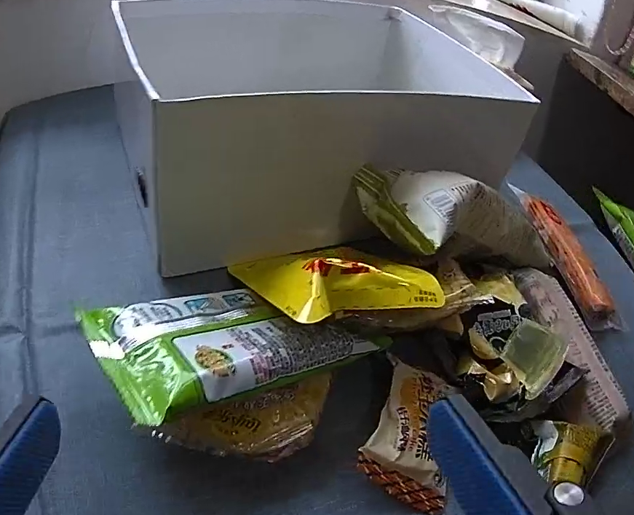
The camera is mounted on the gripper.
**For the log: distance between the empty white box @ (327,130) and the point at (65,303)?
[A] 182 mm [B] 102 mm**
[A]

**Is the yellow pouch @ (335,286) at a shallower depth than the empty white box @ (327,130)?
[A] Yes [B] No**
[A]

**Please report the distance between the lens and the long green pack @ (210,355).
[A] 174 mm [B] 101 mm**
[A]

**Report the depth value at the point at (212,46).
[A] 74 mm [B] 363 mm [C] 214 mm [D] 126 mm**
[B]

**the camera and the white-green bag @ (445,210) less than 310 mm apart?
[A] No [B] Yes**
[B]

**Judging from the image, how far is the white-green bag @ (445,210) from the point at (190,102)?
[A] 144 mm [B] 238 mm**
[A]

